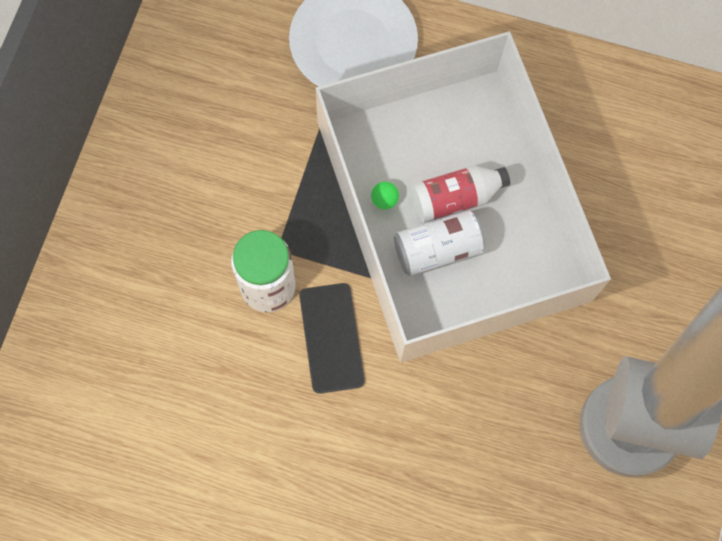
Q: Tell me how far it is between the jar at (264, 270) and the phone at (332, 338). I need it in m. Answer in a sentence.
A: It's about 0.18 metres.
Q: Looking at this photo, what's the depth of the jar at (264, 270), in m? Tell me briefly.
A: Looks like 1.45 metres.
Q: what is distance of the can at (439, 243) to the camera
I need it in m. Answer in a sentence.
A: I'd estimate 1.56 metres.
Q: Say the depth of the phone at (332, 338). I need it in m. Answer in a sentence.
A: The camera is 1.58 metres from the phone at (332, 338).
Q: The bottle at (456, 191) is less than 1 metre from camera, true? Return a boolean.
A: False
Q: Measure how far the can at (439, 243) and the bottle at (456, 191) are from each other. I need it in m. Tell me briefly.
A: Somewhere around 0.09 metres.
